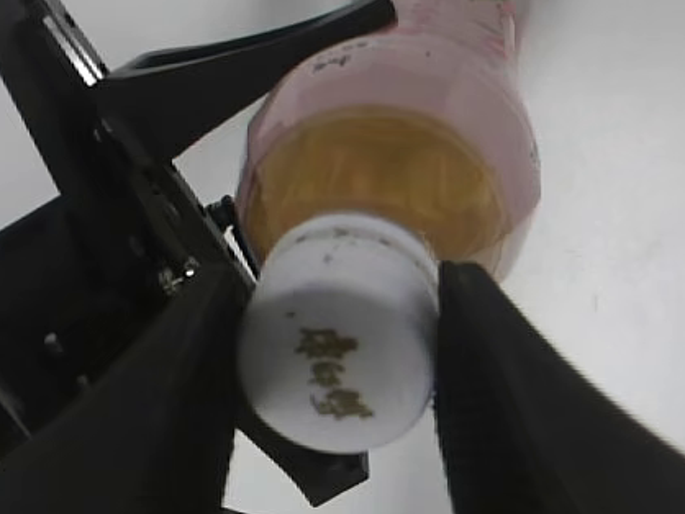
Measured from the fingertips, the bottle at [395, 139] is 3.6cm away.
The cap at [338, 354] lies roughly 1.1cm from the fingertips.
